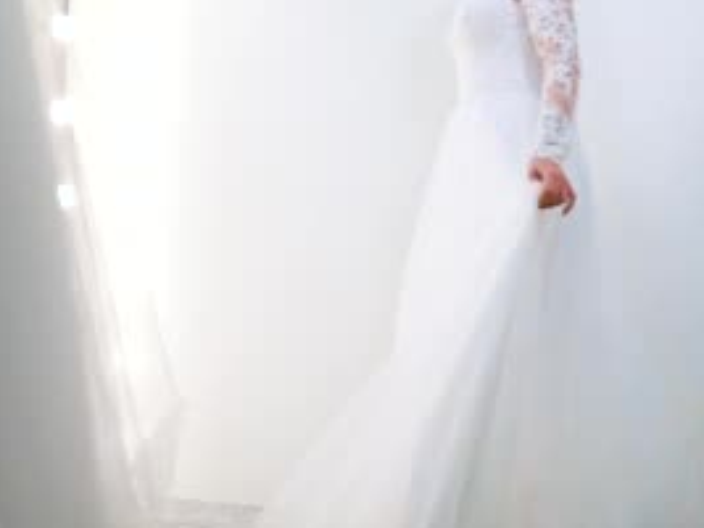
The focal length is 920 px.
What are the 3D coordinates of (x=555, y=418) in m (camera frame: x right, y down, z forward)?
(0.35, 0.27, 1.59)

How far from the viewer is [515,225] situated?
5.18 ft

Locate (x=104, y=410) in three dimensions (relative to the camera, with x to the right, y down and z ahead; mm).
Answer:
(-252, 149, 994)

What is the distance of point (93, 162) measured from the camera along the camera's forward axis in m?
2.52

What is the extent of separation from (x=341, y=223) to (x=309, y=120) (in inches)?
11.3

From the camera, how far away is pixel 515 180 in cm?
163

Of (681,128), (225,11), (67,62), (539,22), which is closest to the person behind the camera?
(67,62)

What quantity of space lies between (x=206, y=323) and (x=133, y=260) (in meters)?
0.26

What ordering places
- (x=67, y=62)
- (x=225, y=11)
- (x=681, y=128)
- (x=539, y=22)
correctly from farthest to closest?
(x=225, y=11)
(x=681, y=128)
(x=539, y=22)
(x=67, y=62)

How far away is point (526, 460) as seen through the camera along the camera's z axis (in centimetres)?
156

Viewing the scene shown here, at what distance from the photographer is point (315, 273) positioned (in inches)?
95.4

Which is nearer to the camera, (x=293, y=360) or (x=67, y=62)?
(x=67, y=62)

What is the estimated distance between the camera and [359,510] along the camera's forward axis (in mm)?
1556

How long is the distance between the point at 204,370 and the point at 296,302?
0.31 m

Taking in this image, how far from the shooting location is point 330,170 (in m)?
2.40

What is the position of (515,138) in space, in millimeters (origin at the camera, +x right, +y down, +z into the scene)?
(307, -235, 1680)

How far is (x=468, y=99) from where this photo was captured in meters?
1.78

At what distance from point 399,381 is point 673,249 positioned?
856 mm

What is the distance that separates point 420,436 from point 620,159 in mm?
989

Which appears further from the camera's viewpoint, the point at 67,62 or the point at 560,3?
the point at 560,3

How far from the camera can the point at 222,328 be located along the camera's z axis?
2508mm

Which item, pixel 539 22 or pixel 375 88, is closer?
pixel 539 22

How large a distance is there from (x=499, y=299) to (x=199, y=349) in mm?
1205
